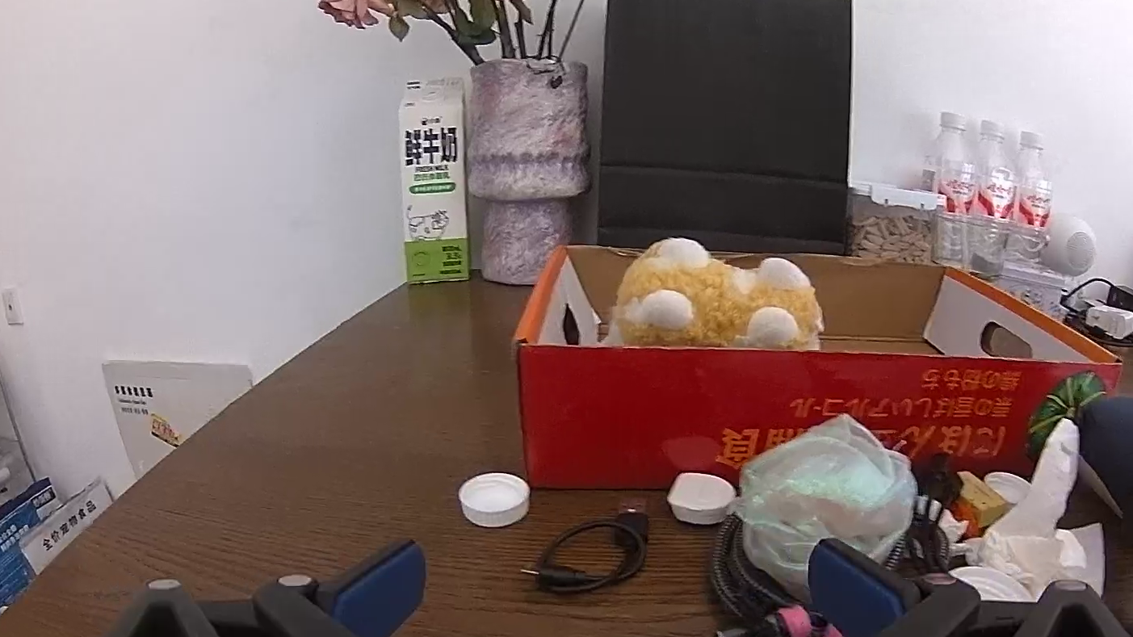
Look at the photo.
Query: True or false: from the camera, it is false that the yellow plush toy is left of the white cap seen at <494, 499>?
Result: True.
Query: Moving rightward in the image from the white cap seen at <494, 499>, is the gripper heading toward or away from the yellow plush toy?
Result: Toward.
